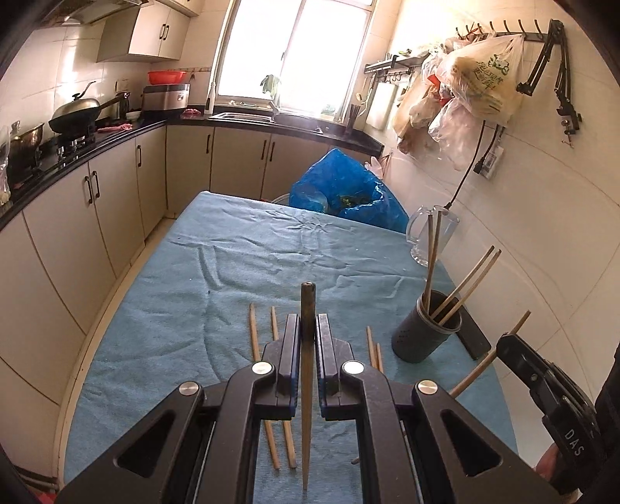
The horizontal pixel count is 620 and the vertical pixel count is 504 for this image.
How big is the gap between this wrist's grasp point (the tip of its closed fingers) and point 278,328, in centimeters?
22.4

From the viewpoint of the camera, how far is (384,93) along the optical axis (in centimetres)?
130.2

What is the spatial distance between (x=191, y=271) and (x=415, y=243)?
1.793 ft

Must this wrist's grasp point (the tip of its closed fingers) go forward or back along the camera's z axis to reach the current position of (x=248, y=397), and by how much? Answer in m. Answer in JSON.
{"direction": "back", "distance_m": 0.066}

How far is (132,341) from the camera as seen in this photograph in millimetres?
245

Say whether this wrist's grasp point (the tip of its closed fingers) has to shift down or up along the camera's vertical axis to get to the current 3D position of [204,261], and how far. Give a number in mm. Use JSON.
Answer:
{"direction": "up", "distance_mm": 32}

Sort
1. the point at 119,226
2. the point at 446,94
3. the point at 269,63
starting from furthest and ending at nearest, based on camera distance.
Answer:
1. the point at 269,63
2. the point at 119,226
3. the point at 446,94

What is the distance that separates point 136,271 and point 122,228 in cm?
30.4

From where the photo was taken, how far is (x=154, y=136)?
108.8 cm

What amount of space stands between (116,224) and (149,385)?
44.89 inches

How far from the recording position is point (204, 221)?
19.35 inches

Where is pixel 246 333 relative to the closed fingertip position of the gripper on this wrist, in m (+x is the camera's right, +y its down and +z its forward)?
(-0.086, 0.070, 0.188)

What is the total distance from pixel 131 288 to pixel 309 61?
81.30 inches

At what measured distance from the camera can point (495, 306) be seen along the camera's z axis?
1.620 ft

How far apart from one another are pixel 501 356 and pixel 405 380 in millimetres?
237

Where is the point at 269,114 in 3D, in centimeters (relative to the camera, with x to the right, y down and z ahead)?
(-30.6, -114.3, 161.9)

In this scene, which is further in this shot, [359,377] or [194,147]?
[194,147]

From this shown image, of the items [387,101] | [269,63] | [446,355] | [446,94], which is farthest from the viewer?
[269,63]

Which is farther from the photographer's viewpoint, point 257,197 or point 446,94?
point 257,197

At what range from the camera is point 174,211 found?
5.267ft

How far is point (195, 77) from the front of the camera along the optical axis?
1.37m

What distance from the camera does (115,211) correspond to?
2.981ft

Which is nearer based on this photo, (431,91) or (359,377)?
(359,377)

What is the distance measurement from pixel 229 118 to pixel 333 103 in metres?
0.92

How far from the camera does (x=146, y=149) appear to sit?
104.2 centimetres

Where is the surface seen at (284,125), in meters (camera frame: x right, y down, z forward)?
(-0.147, -0.846, 1.337)

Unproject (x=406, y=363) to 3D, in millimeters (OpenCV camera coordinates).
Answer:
(161, 169, 338)
